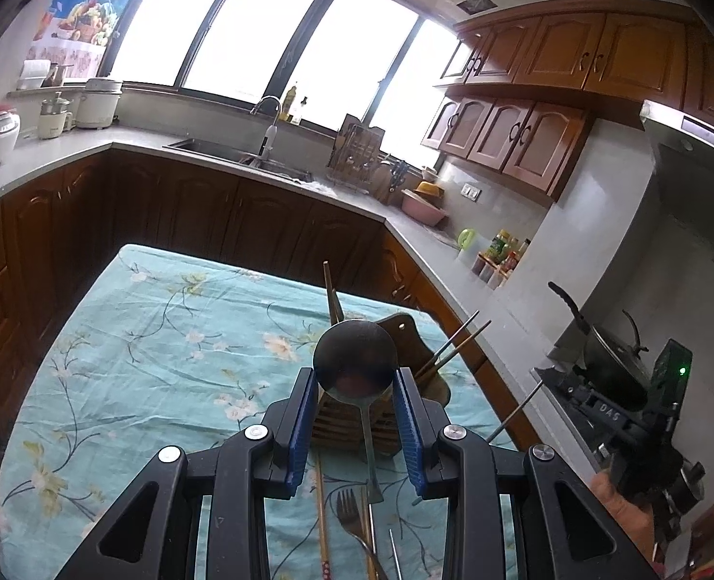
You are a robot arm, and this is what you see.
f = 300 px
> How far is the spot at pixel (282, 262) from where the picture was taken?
155.9 centimetres.
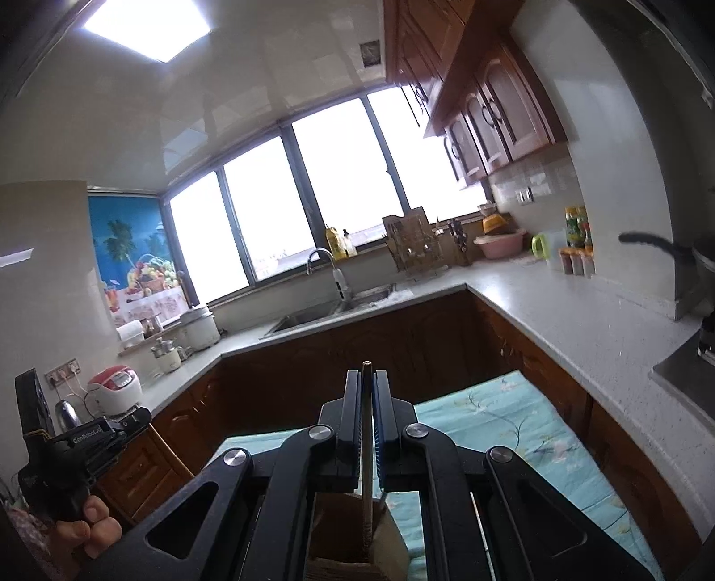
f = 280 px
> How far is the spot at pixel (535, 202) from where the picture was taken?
113.4 centimetres.
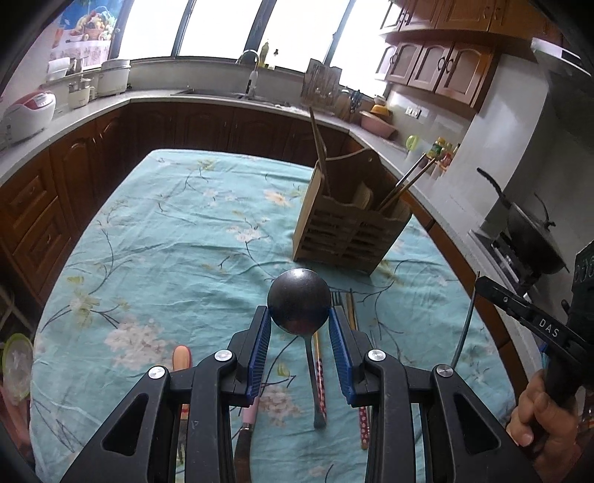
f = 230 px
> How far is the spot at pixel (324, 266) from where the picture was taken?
40.4 centimetres.
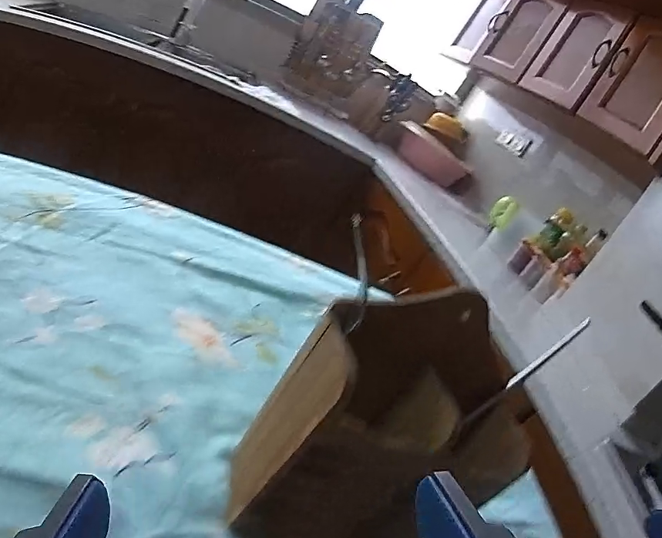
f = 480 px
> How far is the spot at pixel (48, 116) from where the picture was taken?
116.9 centimetres.
